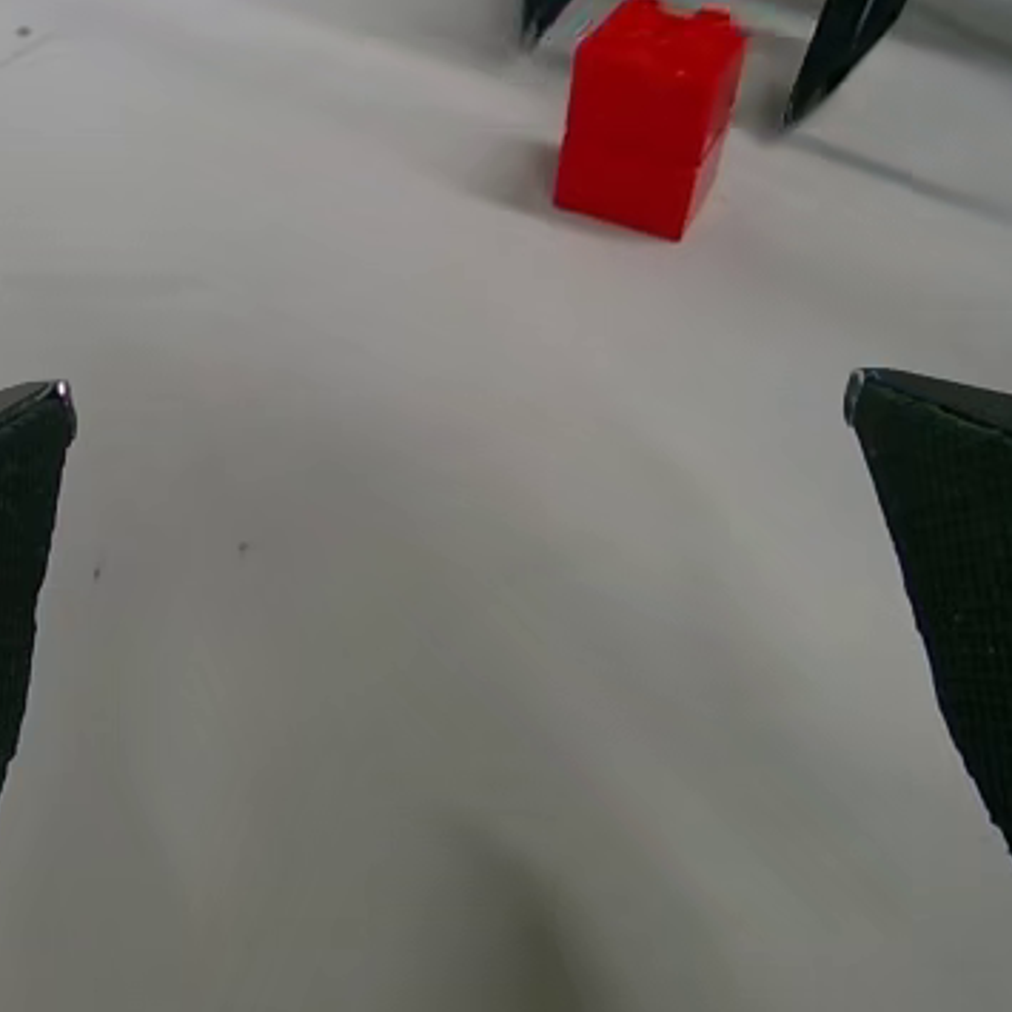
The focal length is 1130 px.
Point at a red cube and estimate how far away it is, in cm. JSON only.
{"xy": [654, 92], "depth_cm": 23.4}
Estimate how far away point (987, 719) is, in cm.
8.1
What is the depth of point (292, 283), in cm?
23.5
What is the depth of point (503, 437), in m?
0.200
